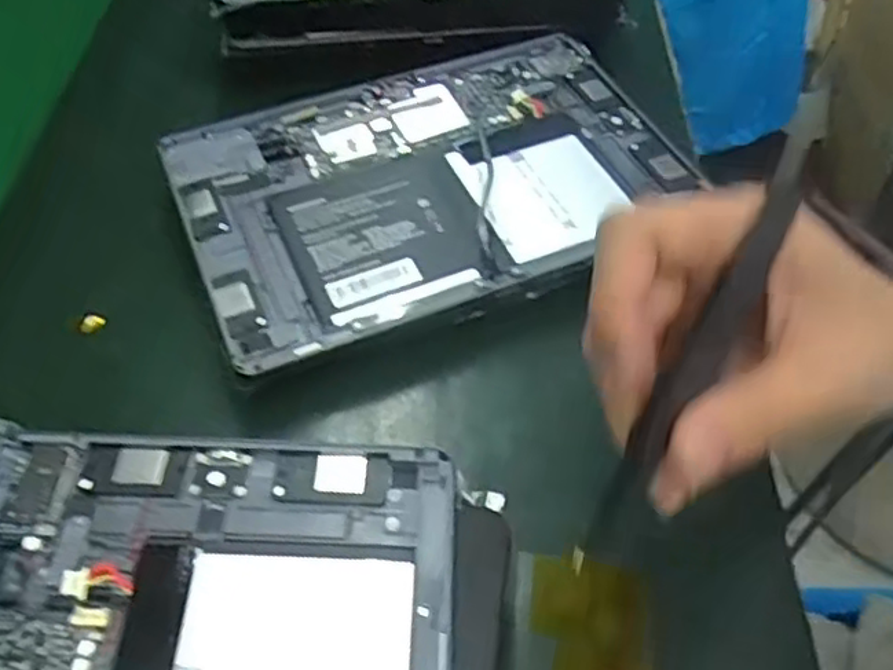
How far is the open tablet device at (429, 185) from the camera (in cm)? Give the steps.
Opposite edges: (206, 296), (686, 157)
Actual size ≈ 25.8 cm
Size in pixels = √((686 - 206)² + (296 - 157)²) = 500 px
Focal length ≈ 820 px
Depth = focal length · actual size / size in pixels = 820 · 25.8 / 500 = 42.3 cm
